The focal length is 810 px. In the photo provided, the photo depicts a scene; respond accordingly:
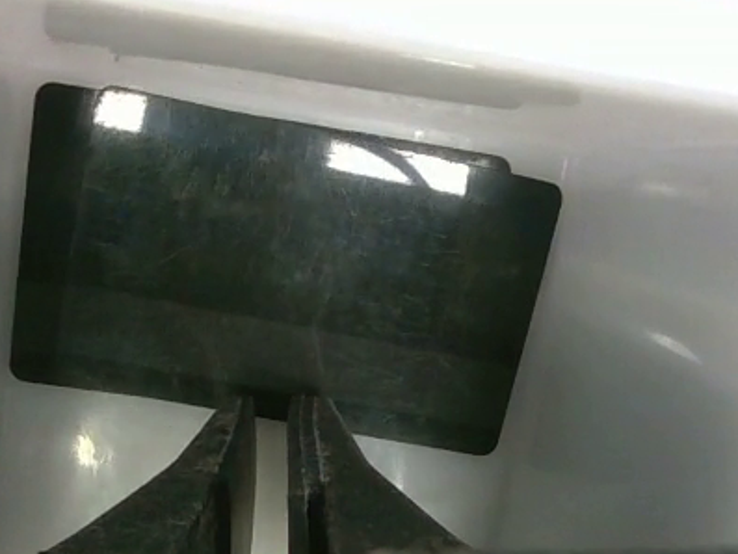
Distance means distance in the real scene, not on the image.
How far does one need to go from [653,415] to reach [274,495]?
0.074m

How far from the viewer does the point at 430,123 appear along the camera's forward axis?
14.3cm

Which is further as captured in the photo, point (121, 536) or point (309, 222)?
point (309, 222)

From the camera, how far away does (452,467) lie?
0.516 ft

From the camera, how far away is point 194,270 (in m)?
0.142

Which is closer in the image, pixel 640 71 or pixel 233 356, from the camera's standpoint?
pixel 640 71

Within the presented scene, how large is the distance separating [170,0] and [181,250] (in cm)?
7.8

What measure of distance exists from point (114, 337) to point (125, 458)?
0.024 meters

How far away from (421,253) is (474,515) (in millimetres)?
54

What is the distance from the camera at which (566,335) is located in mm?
142

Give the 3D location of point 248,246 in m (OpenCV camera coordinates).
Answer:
(-0.022, -0.005, 0.144)

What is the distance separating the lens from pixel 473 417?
15.5cm

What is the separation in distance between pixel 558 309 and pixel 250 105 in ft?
0.213

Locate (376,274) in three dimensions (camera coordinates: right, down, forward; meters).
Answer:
(0.001, 0.000, 0.149)

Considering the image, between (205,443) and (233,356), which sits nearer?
(205,443)

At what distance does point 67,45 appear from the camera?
0.124 meters

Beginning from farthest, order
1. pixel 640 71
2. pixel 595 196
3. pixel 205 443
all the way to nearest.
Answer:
pixel 595 196, pixel 205 443, pixel 640 71

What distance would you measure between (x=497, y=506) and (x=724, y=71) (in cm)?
10.3

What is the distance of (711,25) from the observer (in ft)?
0.248

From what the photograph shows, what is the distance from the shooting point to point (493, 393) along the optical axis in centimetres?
15.5

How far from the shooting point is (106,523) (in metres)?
0.085

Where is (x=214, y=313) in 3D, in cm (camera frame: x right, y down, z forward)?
(-2.8, 0.7, 14.5)

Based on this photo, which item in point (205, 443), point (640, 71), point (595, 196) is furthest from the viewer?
point (595, 196)
